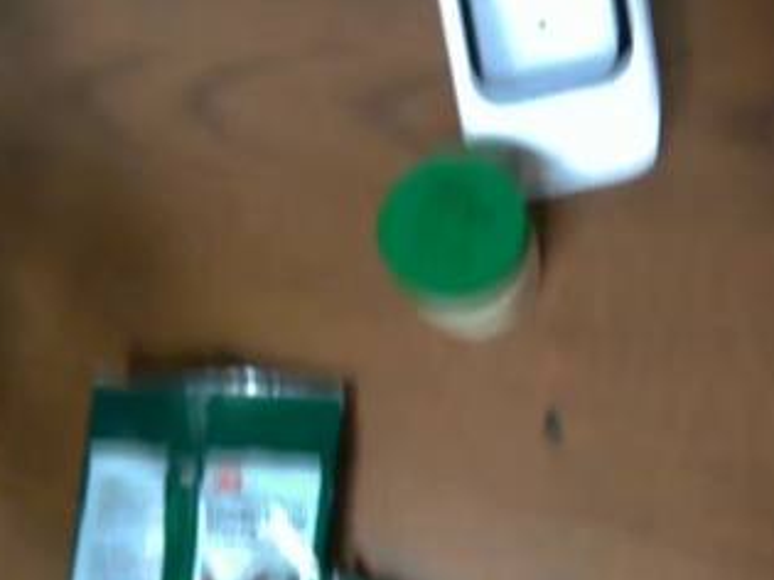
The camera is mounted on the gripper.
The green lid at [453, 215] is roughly 6.4 cm across.
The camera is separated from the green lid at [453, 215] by 33.6 cm.
